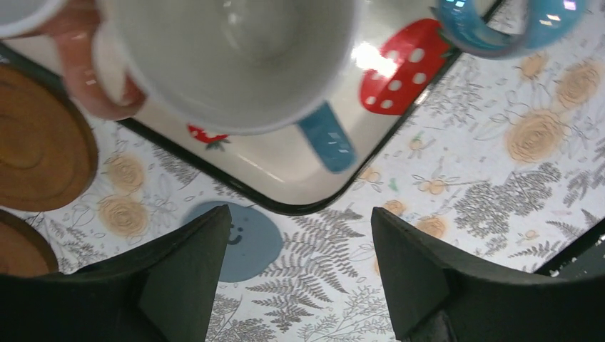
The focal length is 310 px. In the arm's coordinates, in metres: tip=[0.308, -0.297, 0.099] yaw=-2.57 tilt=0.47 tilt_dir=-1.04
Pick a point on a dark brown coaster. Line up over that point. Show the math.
Dark brown coaster: pixel (49, 152)
Going straight down, the gripper lands at: (298, 155)
Offset right in the picture ≈ -0.179 m
Offset up in the picture ≈ 0.005 m
Picture right, in the arm's axes = (cos(yaw), sin(yaw)) = (cos(-2.57), sin(-2.57)) = (-0.841, -0.541)
Picture up, in the arm's axes = (-sin(yaw), cos(yaw)) = (0.541, -0.841)
Move = offset right × picture right + offset up × picture up = -0.179 × (-0.841, -0.541) + 0.005 × (0.541, -0.841) = (0.153, 0.093) m
New position = tip + move = (0.308, -0.297) + (0.153, 0.093) = (0.461, -0.204) m
Length of the move = √(0.153² + 0.093²) = 0.179 m
Lined up before the move (within 0.02 m)? 0.179 ≥ 0.02, so no
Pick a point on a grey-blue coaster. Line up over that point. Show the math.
Grey-blue coaster: pixel (255, 245)
Going straight down, the gripper lands at: (298, 155)
Offset right in the picture ≈ -0.038 m
Offset up in the picture ≈ -0.083 m
Picture right, in the arm's axes = (cos(yaw), sin(yaw)) = (cos(-2.57), sin(-2.57)) = (-0.841, -0.541)
Picture up, in the arm's axes = (-sin(yaw), cos(yaw)) = (0.541, -0.841)
Move = offset right × picture right + offset up × picture up = -0.038 × (-0.841, -0.541) + (-0.083) × (0.541, -0.841) = (-0.013, 0.090) m
New position = tip + move = (0.308, -0.297) + (-0.013, 0.090) = (0.295, -0.207) m
Length of the move = √((-0.013)² + 0.090²) = 0.091 m
Lined up before the move (within 0.02 m)? 0.091 ≥ 0.02, so no
